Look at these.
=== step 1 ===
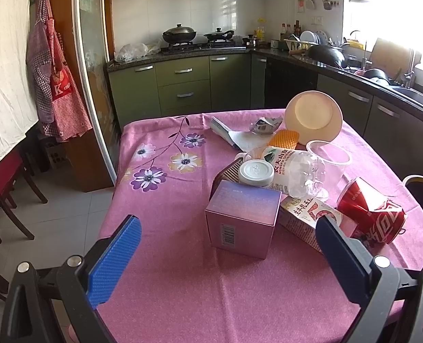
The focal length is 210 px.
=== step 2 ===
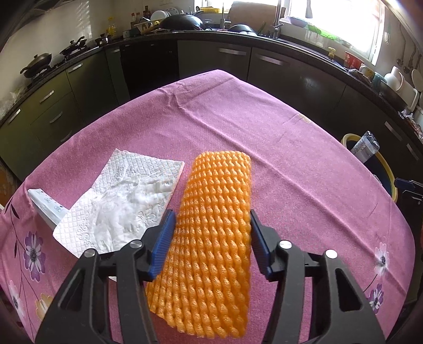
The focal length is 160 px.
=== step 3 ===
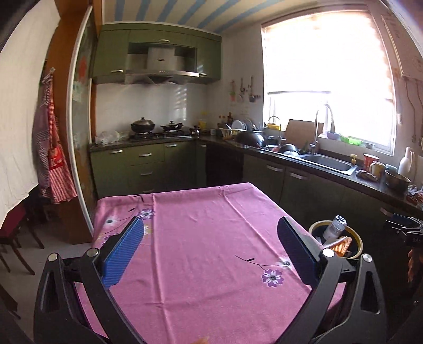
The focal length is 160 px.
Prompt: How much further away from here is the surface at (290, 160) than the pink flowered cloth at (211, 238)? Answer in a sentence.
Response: Relative to the pink flowered cloth at (211, 238), the surface at (290, 160) is further back by 50 cm.

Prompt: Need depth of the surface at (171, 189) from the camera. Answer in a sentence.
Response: In this image, the depth of the surface at (171, 189) is roughly 198 cm.

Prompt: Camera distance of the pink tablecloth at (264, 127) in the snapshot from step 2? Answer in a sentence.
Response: From where the picture was taken, the pink tablecloth at (264, 127) in the snapshot from step 2 is about 21 cm away.

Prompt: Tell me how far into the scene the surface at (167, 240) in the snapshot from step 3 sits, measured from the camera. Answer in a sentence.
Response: The picture puts the surface at (167, 240) in the snapshot from step 3 at a depth of 38 cm.

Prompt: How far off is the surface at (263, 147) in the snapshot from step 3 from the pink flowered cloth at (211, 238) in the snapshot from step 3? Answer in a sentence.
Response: As the crow flies, the pink flowered cloth at (211, 238) in the snapshot from step 3 to the surface at (263, 147) in the snapshot from step 3 is 111 cm.

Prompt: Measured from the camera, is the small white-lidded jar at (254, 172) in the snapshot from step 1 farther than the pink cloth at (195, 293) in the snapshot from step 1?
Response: yes

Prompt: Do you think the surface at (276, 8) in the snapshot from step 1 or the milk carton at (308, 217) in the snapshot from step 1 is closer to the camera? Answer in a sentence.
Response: In the comparison between the surface at (276, 8) in the snapshot from step 1 and the milk carton at (308, 217) in the snapshot from step 1, the closer to the camera is the milk carton at (308, 217) in the snapshot from step 1.

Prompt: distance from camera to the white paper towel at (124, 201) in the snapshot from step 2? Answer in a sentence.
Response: From the lens, the white paper towel at (124, 201) in the snapshot from step 2 is about 13 cm away.

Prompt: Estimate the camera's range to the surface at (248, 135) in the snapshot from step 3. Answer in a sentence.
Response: The distance between the lens and the surface at (248, 135) in the snapshot from step 3 is 135 cm.

